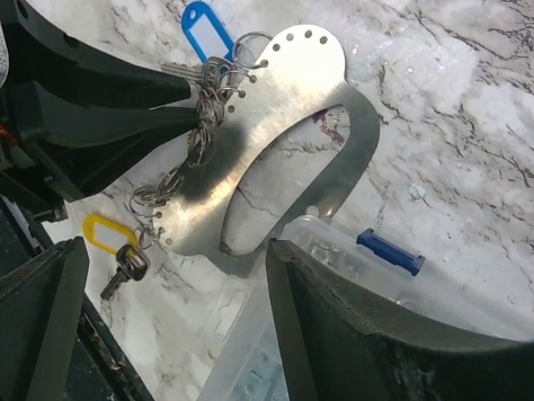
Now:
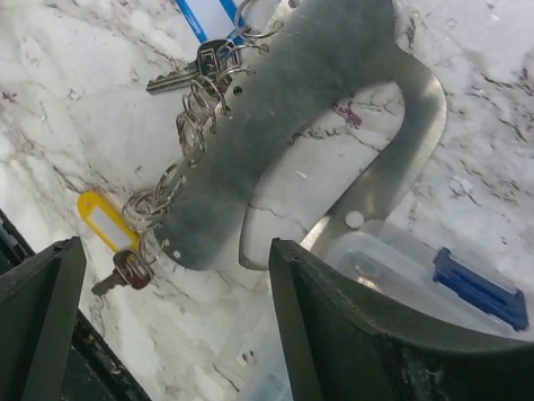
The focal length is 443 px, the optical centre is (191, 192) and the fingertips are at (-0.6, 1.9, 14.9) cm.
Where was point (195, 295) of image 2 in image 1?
[198, 286]
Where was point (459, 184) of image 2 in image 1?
[415, 190]
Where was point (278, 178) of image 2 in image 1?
[258, 179]
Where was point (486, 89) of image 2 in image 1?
[435, 118]
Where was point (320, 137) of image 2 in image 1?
[311, 152]
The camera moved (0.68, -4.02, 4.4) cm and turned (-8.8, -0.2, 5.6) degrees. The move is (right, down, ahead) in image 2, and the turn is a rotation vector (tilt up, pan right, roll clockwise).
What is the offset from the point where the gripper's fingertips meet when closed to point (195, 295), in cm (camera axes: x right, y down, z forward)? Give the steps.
Match in image 1: (198, 286)
Lens distortion: small
With the camera's turn undone = (198, 286) rotated by (8.8, 0.2, -5.6) degrees = (205, 216)
Disparity in y = 216 − 295 = -79 px
Pixels from centre = 216 − 192 = 24 px
Depth = (focal length × move down − pixels from centre × move ahead) ÷ disparity = (443 × (-4.02) − 24 × 4.4) ÷ (-79) = (-1780.86 − 105.6) ÷ (-79) = -1886.46 ÷ (-79) = 23.9 cm
Right of the camera = (x − centre x) × depth ÷ focal length = (195 − 191) × 23.9 ÷ 443 = 0.2 cm
Down from the camera = (y − centre y) × depth ÷ focal length = (295 − 192) × 23.9 ÷ 443 = 5.6 cm
Offset = (right, down, depth) − fingertips = (0.2, 5.6, 23.9) − (-0.6, 1.9, 14.9) = (0.8, 3.7, 9.0) cm
Would the fingertips close on that exact spot? no
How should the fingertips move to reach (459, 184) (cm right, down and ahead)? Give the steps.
Match in image 1: (415, 190)
Lens distortion: small
With the camera's turn undone = (415, 190) rotated by (8.8, 0.2, -5.6) degrees = (416, 99)
Disparity in y = 99 − 184 = -85 px
Pixels from centre = 99 − 192 = -93 px
Depth = (focal length × move down − pixels from centre × move ahead) ÷ disparity = (443 × (-4.02) − (-93) × 4.4) ÷ (-85) = (-1780.86 − (-409.2)) ÷ (-85) = -1371.66 ÷ (-85) = 16.1 cm
Right of the camera = (x − centre x) × depth ÷ focal length = (459 − 191) × 16.1 ÷ 443 = 9.7 cm
Down from the camera = (y − centre y) × depth ÷ focal length = (184 − 192) × 16.1 ÷ 443 = -0.3 cm
Offset = (right, down, depth) − fingertips = (9.7, -0.3, 16.1) − (-0.6, 1.9, 14.9) = (10.3, -2.2, 1.2) cm
Would the fingertips close on that exact spot? no
